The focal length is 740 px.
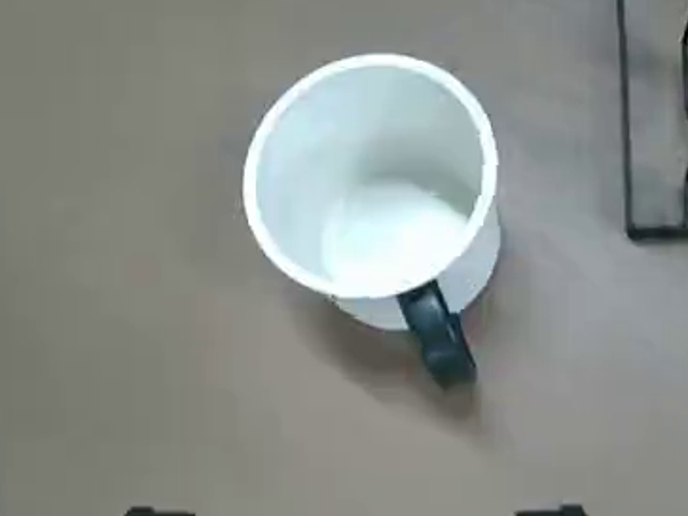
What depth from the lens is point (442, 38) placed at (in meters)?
0.38

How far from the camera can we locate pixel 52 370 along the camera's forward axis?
0.38 m

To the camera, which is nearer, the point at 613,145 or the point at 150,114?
the point at 613,145

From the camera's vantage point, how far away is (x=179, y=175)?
0.39 metres

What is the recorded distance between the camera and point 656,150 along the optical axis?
329 millimetres

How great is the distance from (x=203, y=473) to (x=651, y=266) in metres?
0.22

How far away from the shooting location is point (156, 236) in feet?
1.26

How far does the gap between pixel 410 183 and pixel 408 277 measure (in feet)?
0.34

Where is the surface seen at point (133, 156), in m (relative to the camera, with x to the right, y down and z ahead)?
(-0.111, -0.053, 0.402)

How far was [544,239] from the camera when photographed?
0.33 metres

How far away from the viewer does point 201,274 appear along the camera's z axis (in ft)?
1.22

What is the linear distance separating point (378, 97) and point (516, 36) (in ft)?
0.36

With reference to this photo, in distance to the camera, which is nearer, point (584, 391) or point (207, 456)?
point (584, 391)

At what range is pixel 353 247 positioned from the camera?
34.9cm

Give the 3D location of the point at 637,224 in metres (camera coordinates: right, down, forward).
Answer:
(0.132, -0.015, 0.320)

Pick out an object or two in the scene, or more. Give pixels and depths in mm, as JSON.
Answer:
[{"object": "white cup", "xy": [372, 198], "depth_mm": 352}]

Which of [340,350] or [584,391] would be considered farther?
[340,350]

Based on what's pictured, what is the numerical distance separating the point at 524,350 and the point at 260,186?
0.13 meters
